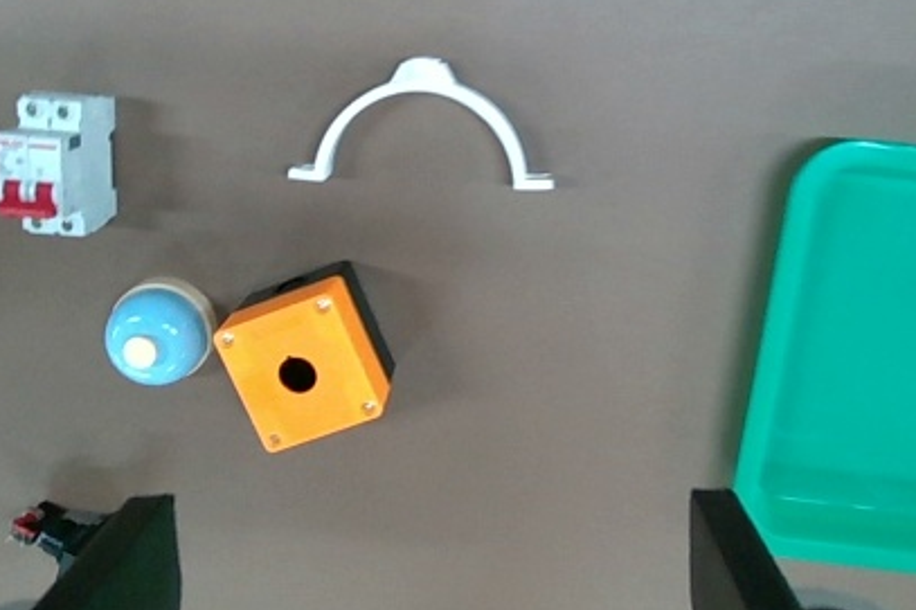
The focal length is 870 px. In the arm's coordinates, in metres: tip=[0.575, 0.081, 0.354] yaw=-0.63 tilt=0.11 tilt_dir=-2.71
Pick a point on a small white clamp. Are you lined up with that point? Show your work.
Small white clamp: at (419, 75)
Spot straight below the gripper: (499, 163)
Gap right in the image ~ -0.044 m
Gap up in the image ~ 0.053 m
Image right, in the arm's axes = (cos(yaw), sin(yaw)) = (cos(-0.63), sin(-0.63)) = (0.808, -0.589)
Image up, in the arm's axes = (-sin(yaw), cos(yaw)) = (0.589, 0.808)
Move = gap right * image right + gap up * image up = -0.044 * (0.808, -0.589) + 0.053 * (0.589, 0.808) = (-0.004, 0.069) m
Goal = tip + move = (0.575, 0.081) + (-0.004, 0.069) = (0.571, 0.150) m
Length of the move = sqrt((-0.004)**2 + 0.069**2) = 0.069 m
Lined up (within 0.02 m)? 0.069 >= 0.02, so no
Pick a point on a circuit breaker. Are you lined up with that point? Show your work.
Circuit breaker: at (52, 163)
Spot straight below the gripper: (499, 163)
Gap right in the image ~ -0.233 m
Gap up in the image ~ 0.014 m
Image right, in the arm's axes = (cos(yaw), sin(yaw)) = (cos(-0.63), sin(-0.63)) = (0.808, -0.589)
Image up, in the arm's axes = (-sin(yaw), cos(yaw)) = (0.589, 0.808)
Move = gap right * image right + gap up * image up = -0.233 * (0.808, -0.589) + 0.014 * (0.589, 0.808) = (-0.180, 0.149) m
Goal = tip + move = (0.575, 0.081) + (-0.180, 0.149) = (0.395, 0.230) m
Length of the move = sqrt((-0.180)**2 + 0.149**2) = 0.234 m
Lined up (within 0.02 m)? 0.234 >= 0.02, so no
